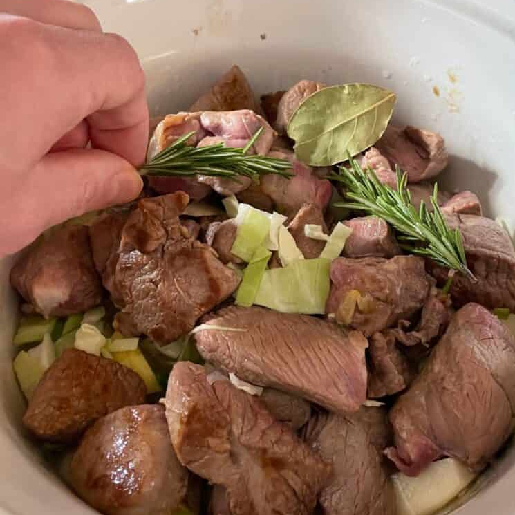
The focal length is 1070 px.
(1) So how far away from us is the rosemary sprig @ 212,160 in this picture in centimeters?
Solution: ~47.7 cm
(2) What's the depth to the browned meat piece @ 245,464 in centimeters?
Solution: ~41.6 cm
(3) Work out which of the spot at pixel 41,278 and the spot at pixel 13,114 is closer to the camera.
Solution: the spot at pixel 13,114
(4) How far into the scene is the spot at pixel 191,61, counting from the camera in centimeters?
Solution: ~54.2 cm
